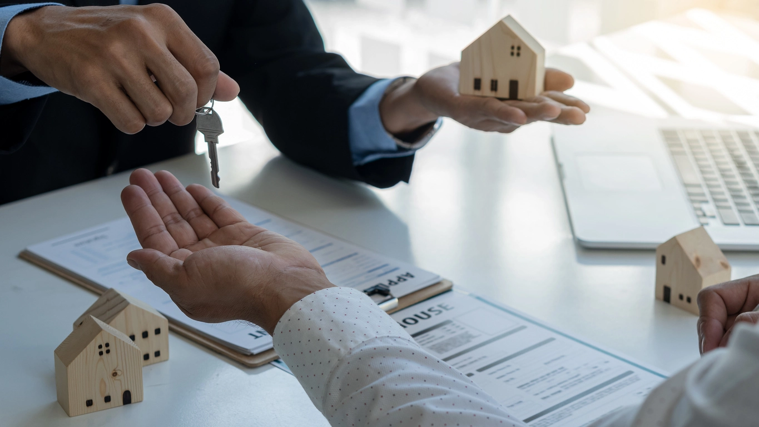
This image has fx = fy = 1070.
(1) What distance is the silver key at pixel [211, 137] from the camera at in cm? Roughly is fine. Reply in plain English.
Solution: Depth: 80cm.
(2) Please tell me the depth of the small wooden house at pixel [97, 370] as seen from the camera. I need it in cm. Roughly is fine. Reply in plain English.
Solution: Around 76cm.
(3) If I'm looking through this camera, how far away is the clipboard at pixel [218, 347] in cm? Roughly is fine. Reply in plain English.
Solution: The clipboard at pixel [218, 347] sits about 83cm away.
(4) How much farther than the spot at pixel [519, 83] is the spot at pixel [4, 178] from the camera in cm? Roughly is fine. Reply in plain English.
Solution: About 15cm.
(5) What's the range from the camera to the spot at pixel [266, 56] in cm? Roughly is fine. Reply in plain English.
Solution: Around 123cm.
